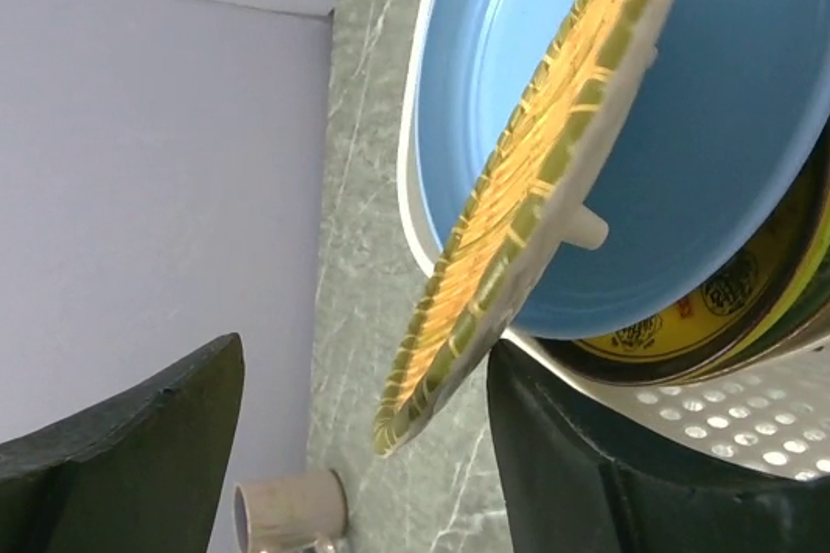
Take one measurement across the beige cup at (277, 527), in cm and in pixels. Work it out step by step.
True size ≈ 13.1 cm
Endpoints: (235, 527), (345, 527)
Size in the image = 345 - 235 = 110 px
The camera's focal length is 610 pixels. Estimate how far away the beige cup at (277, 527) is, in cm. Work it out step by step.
Distance from the camera = focal length × true size / size in the image = 610 × 13.1 / 110 = 72.6 cm
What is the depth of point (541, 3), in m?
0.253
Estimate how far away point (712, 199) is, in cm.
16.3
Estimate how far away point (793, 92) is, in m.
0.148
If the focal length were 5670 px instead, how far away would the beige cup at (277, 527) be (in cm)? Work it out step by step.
Distance from the camera = focal length × true size / size in the image = 5670 × 13.1 / 110 = 675.2 cm
